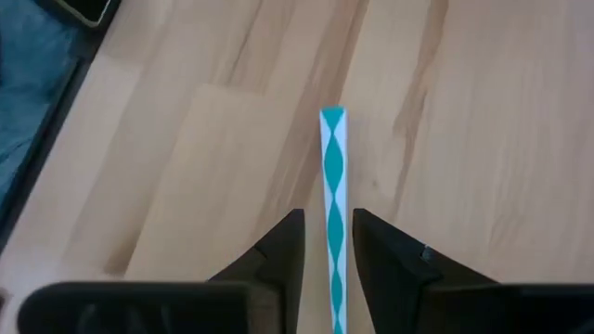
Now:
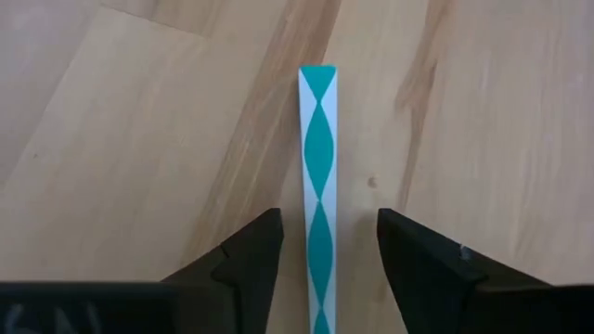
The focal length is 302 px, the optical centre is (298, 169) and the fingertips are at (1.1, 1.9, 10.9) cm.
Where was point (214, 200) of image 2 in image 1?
[269, 202]
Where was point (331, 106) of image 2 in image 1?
[342, 134]
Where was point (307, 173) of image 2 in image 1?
[326, 180]
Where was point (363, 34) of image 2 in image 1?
[367, 82]
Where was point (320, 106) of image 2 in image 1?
[333, 134]
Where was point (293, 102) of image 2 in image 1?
[317, 132]
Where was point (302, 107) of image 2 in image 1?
[322, 135]
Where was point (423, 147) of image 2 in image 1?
[413, 159]
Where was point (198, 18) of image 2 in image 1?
[256, 81]
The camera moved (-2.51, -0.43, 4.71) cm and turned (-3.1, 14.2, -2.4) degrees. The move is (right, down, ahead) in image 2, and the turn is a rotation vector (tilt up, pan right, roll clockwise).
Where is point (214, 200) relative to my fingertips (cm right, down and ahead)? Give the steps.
Match in image 1: (269, 202)
Lens distortion: small
Corrected for the turn = (269, 202) rotated by (3.1, -14.2, 2.4) degrees = (189, 184)
Shift in x = 189 - 214 = -25 px
Pixels from centre = 189 - 298 = -109 px
Depth = (focal length * move right - pixels from centre * move ahead) / shift = (302 * (-2.51) - (-109) * 4.71) / (-25) = (-758.02 - (-513.39)) / (-25) = -244.63 / (-25) = 9.8 cm
Right of the camera = (x - centre x) * depth / focal length = (214 - 298) * 9.8 / 302 = -2.7 cm
Down from the camera = (y - centre y) * depth / focal length = (200 - 169) * 9.8 / 302 = 1.0 cm
Offset = (right, down, depth) - fingertips = (-2.7, 1.0, 9.8) - (1.1, 1.9, 10.9) = (-3.8, -0.9, -1.1) cm
Between the fingers? maybe
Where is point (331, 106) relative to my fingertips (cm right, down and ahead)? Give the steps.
Match in image 1: (342, 134)
Lens distortion: small
Corrected for the turn = (342, 134) rotated by (3.1, -14.2, 2.4) degrees = (269, 118)
Shift in x = 269 - 331 = -62 px
Pixels from centre = 269 - 298 = -29 px
Depth = (focal length * move right - pixels from centre * move ahead) / shift = (302 * (-2.51) - (-29) * 4.71) / (-62) = (-758.02 - (-136.59)) / (-62) = -621.43 / (-62) = 10.0 cm
Right of the camera = (x - centre x) * depth / focal length = (331 - 298) * 10.0 / 302 = 1.1 cm
Down from the camera = (y - centre y) * depth / focal length = (106 - 169) * 10.0 / 302 = -2.1 cm
Offset = (right, down, depth) - fingertips = (1.1, -2.1, 10.0) - (1.1, 1.9, 10.9) = (0.0, -4.0, -0.9) cm
Between the fingers? no
